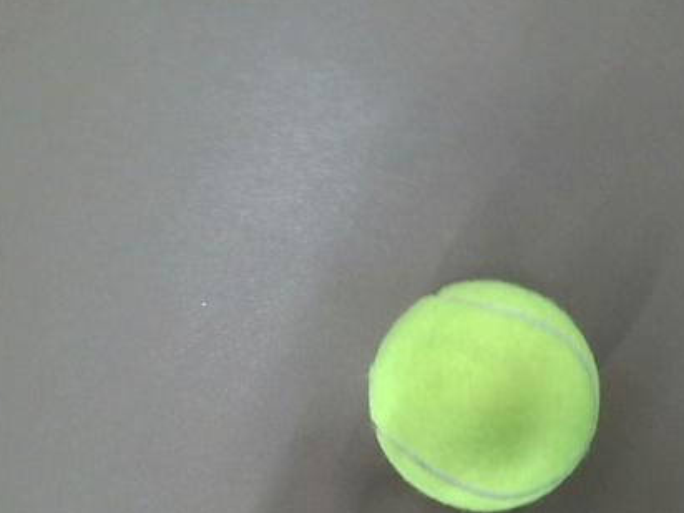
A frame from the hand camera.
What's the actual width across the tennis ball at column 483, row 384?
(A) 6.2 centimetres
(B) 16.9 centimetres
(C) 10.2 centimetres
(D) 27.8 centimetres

A

